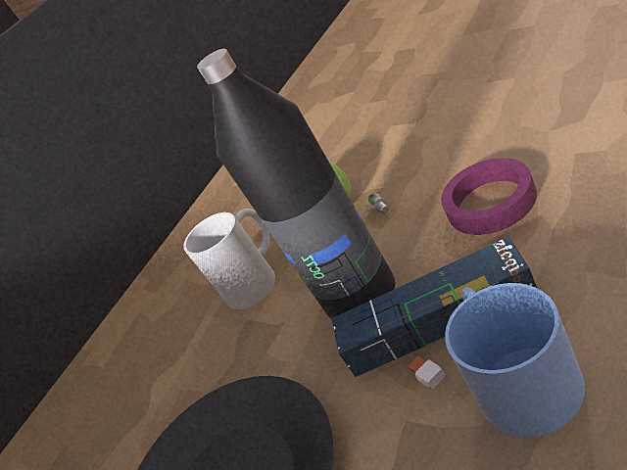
1. please estimate depth for the mug near (232, 258)
Report lengths in inches.
30.6 in.
2. Need depth of the spot at (500, 11) from the camera. Report lengths in inches.
42.9 in.
3. Could you check if the plug near (377, 203) is closer to the camera than 65 in?
Yes.
4. Work out how far the spot at (506, 130) is from the box near (421, 307). Report lengths in inches.
12.9 in.
5. Report the depth value at the box near (421, 307). Report lengths in inches.
24.6 in.
6. Can you tell how far the spot at (522, 216) is from the camera? Report lengths in inches.
27.9 in.
7. checking depth order, the spot at (517, 112) or the spot at (520, 195) nearer the camera?
The spot at (520, 195).
